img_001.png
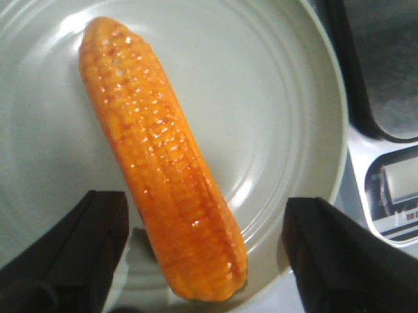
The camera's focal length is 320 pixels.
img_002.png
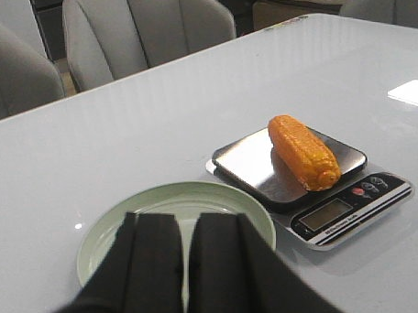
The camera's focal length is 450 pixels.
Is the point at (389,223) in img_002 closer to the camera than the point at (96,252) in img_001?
no

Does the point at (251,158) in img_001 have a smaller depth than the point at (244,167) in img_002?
yes

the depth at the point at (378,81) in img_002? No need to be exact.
30 inches

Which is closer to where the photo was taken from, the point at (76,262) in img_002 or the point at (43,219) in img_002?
the point at (76,262) in img_002

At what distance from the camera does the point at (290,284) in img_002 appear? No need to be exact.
3 inches

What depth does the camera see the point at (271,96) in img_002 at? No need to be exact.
30 inches

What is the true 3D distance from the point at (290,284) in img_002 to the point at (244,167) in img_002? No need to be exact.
18 inches

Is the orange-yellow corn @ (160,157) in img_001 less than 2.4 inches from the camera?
no

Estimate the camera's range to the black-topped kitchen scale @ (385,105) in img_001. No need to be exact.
6 inches

